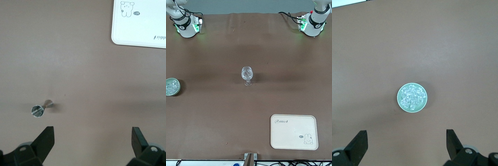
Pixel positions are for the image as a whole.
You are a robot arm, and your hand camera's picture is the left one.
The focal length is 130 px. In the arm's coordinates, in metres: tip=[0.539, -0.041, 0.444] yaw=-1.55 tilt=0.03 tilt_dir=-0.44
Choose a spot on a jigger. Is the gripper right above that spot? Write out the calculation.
Jigger: pixel (42, 107)
Where the gripper would land: (98, 91)
Offset right in the image ≈ -0.218 m
Offset up in the image ≈ -0.045 m
Image right, in the arm's axes = (cos(yaw), sin(yaw)) = (cos(-1.55), sin(-1.55)) = (0.021, -1.000)
Image up, in the arm's axes = (-sin(yaw), cos(yaw)) = (1.000, 0.021)
Move = offset right × image right + offset up × image up = -0.218 × (0.021, -1.000) + (-0.045) × (1.000, 0.021) = (-0.050, 0.217) m
Target = tip + move = (0.539, -0.041) + (-0.050, 0.217) = (0.489, 0.176) m
Distance to move = √((-0.050)² + 0.217²) = 0.223 m
Lined up (within 0.02 m)? 0.223 ≥ 0.02, so no
